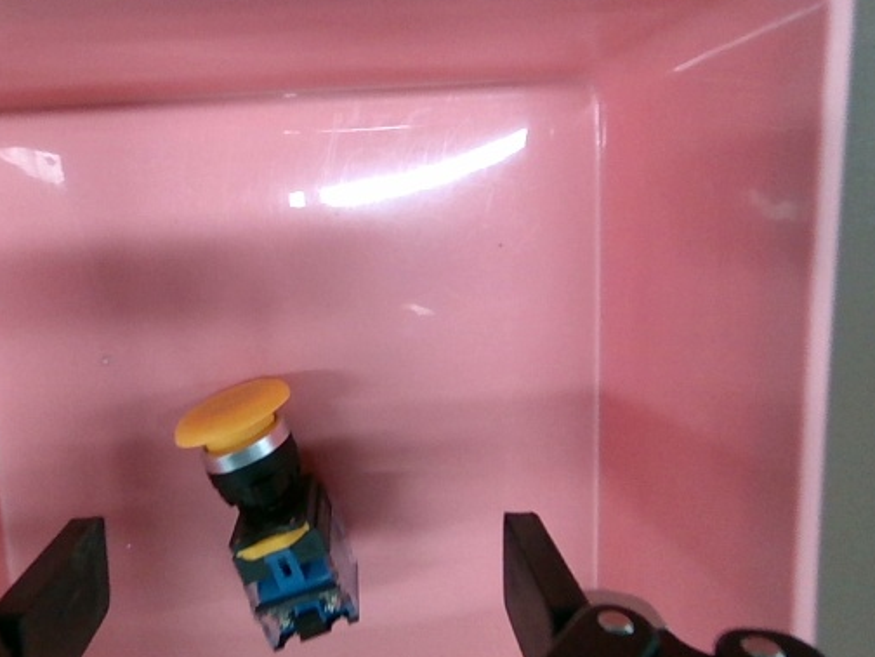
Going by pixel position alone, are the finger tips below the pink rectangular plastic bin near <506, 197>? Yep.
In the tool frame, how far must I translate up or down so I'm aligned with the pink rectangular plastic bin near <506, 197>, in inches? Move 3.2 in up.
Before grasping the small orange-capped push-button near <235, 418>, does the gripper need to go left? yep
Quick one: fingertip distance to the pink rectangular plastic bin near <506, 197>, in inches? Approximately 5.0 in.
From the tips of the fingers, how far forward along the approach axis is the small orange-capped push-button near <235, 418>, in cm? Roughly 4.1 cm ahead of the tips.
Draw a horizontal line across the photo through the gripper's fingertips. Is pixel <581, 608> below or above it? In the photo, pixel <581, 608> is below the gripper's fingertips.
